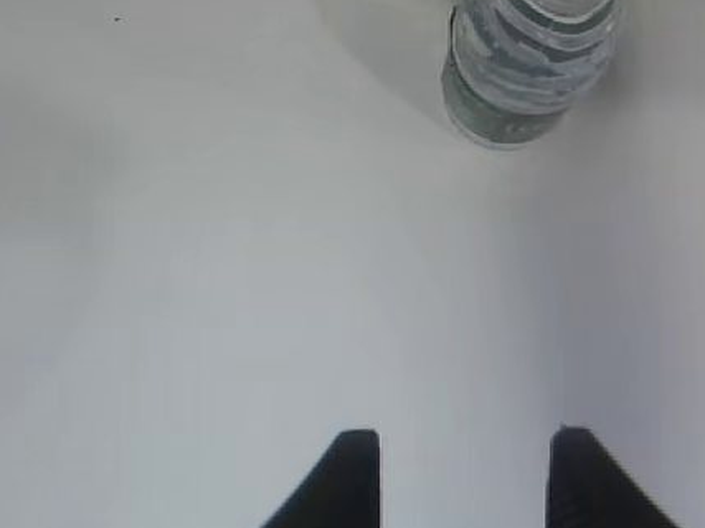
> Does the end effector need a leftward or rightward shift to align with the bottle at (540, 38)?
My answer: right.
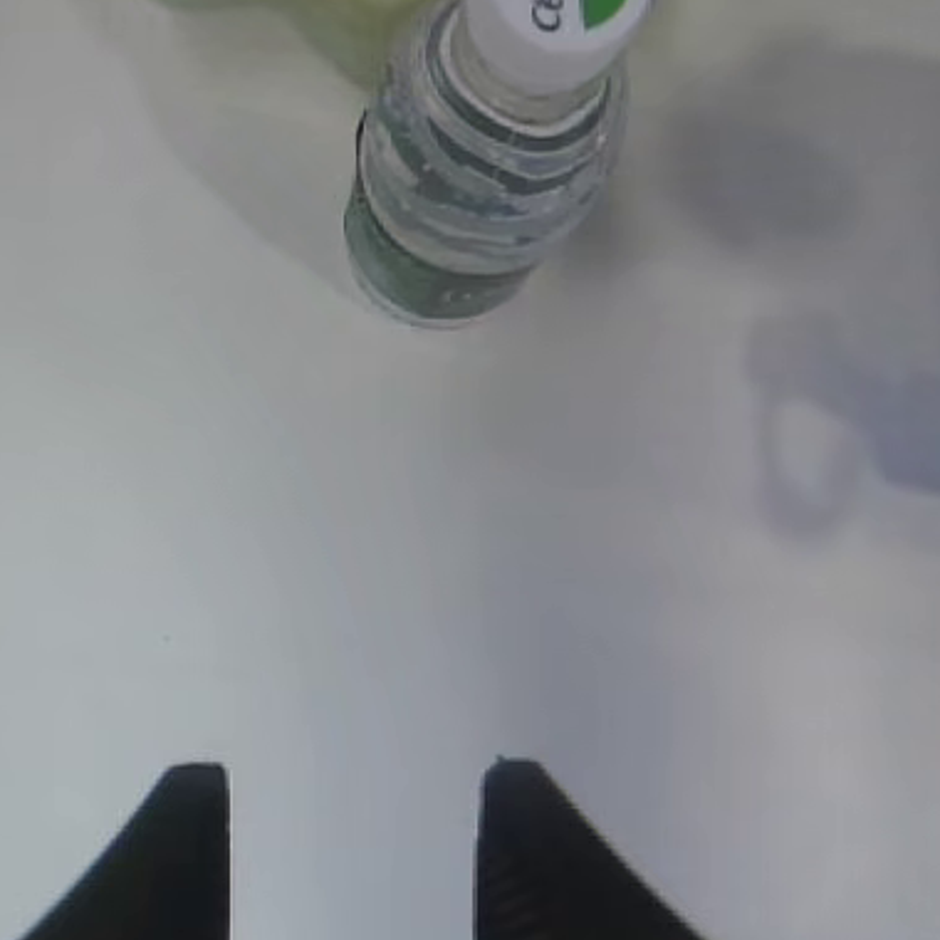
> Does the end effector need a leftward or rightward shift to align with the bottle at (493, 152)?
My answer: right.
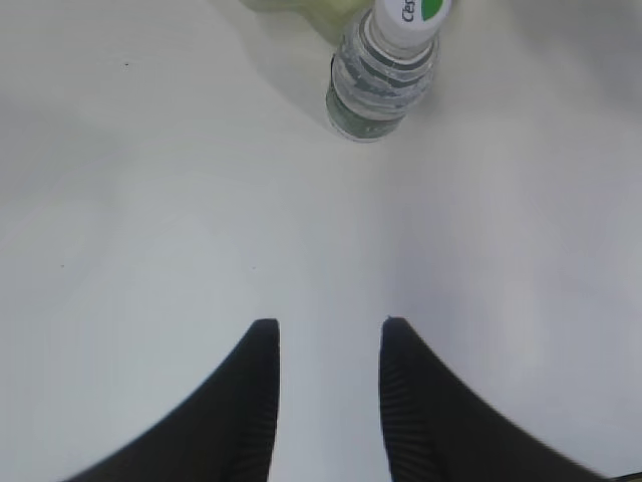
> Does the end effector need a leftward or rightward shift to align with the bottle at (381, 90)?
My answer: right.
